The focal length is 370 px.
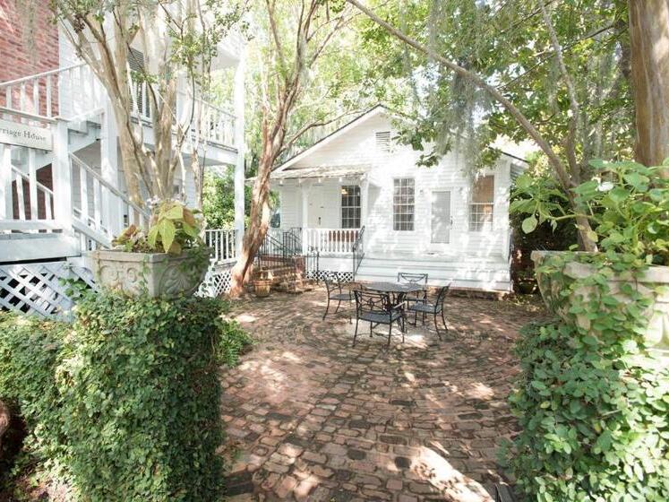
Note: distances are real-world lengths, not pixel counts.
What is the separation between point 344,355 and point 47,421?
3940 millimetres

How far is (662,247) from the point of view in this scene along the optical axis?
1477 mm

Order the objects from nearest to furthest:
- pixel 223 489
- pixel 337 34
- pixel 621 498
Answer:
1. pixel 621 498
2. pixel 223 489
3. pixel 337 34

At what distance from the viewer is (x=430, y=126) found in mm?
5849

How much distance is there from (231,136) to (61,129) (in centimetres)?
646

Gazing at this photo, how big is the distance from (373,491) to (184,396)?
5.30 ft

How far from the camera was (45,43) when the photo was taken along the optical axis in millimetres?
7815

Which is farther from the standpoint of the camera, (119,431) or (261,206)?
(261,206)

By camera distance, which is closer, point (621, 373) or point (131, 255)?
point (621, 373)

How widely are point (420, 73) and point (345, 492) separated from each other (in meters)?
6.30

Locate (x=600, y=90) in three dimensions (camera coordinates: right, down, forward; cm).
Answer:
(433, -261, 619)

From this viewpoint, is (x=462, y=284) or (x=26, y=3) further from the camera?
(x=462, y=284)

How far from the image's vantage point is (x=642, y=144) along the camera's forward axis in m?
2.32

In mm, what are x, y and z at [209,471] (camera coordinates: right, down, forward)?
(-891, 1558, 2614)

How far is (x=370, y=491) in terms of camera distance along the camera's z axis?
2.85 metres

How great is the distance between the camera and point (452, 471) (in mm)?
3112

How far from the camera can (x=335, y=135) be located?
1438 centimetres

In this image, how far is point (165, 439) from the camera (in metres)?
2.28

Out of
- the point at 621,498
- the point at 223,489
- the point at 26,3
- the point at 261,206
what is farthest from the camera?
the point at 261,206

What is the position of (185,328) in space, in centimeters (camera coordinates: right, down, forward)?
(-96, 50, 238)

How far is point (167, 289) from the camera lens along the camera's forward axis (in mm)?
2407

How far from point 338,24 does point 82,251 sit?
27.1 feet

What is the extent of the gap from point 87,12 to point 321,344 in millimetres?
5688
